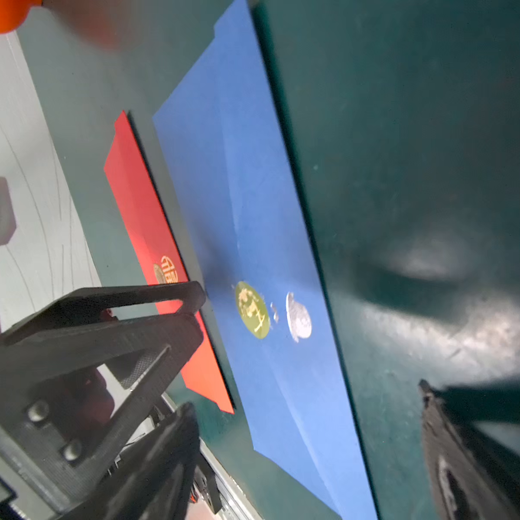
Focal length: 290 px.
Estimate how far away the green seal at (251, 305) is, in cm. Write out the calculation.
Actual span ≈ 3.1 cm
Endpoints: (243, 281), (262, 338)
Apparent span = sqrt((262 - 243)^2 + (338 - 281)^2) = 60 px
Depth = focal length * actual span / apparent span = 290 * 3.1 / 60 = 15.0 cm
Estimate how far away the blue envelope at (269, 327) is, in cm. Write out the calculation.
Actual span ≈ 21.9 cm
Endpoints: (199, 58), (312, 492)
Apparent span = sqrt((312 - 199)^2 + (492 - 58)^2) = 448 px
Depth = focal length * actual span / apparent span = 290 * 21.9 / 448 = 14.2 cm
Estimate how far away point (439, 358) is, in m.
0.087
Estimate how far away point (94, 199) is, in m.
0.358
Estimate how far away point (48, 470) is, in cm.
11.1
